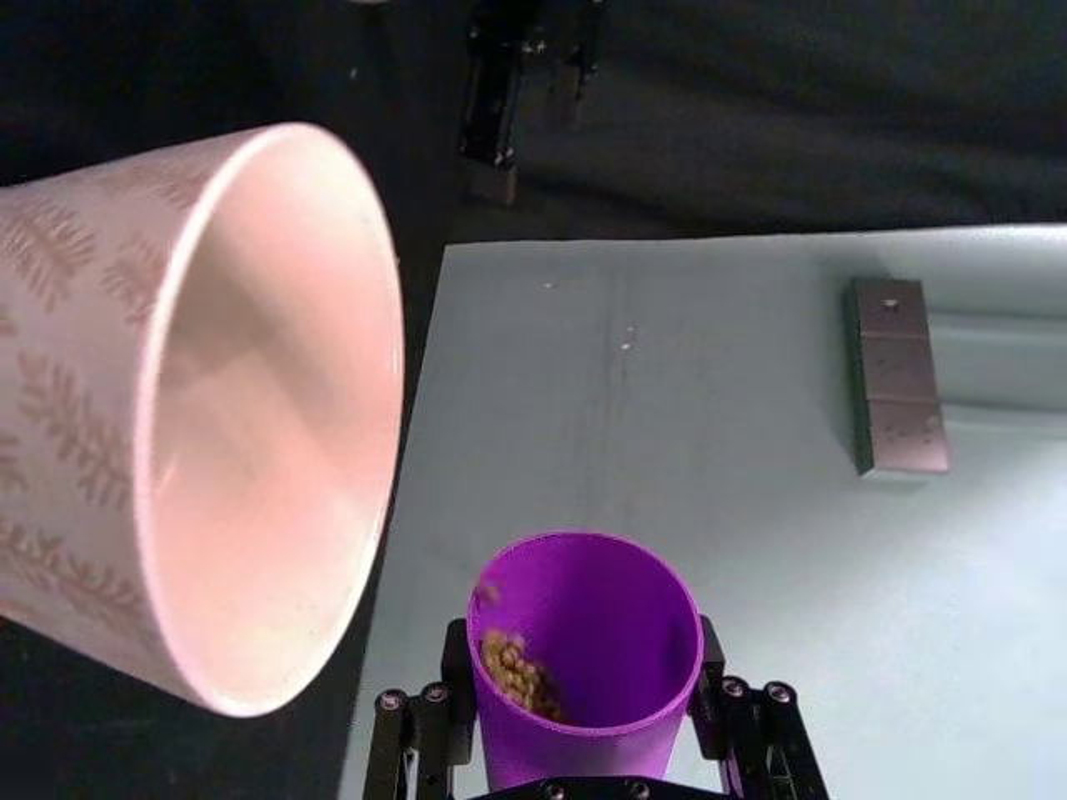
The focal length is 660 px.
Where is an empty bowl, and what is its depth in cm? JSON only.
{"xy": [100, 499], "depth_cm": 9.2}
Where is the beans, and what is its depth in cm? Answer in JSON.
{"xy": [522, 674], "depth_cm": 16.2}
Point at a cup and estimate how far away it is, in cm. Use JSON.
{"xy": [586, 659], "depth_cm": 16.5}
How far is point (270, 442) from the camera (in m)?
0.210
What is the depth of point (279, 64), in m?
0.286
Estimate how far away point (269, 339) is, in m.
0.206
